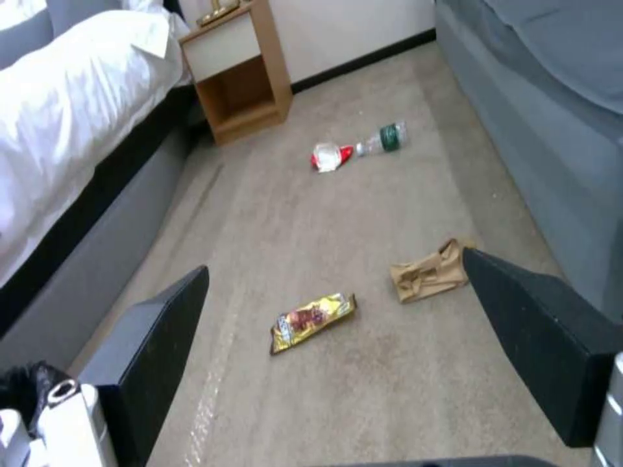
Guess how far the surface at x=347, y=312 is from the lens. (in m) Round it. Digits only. 0.70
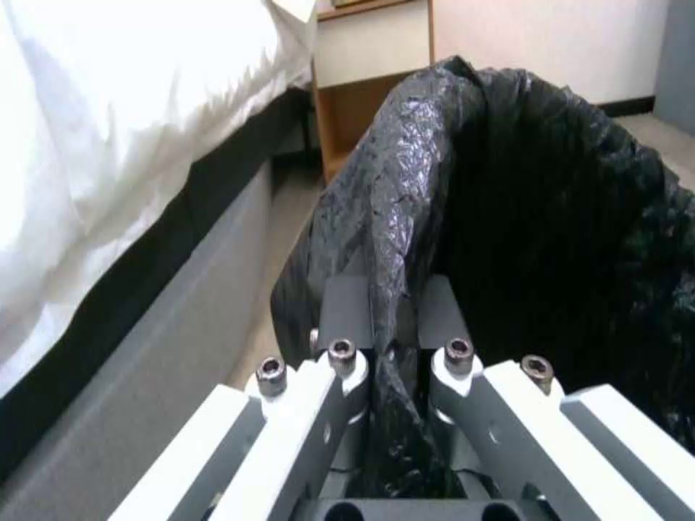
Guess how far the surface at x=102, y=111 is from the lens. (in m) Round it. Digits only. 0.37
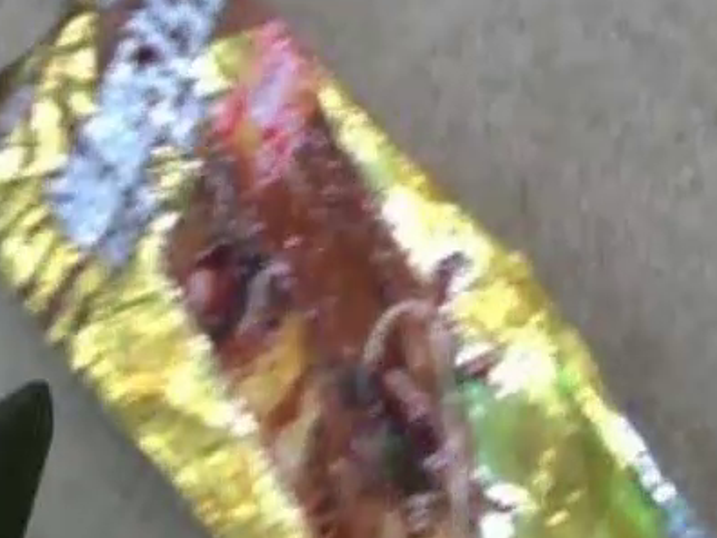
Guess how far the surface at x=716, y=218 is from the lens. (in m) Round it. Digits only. 0.20
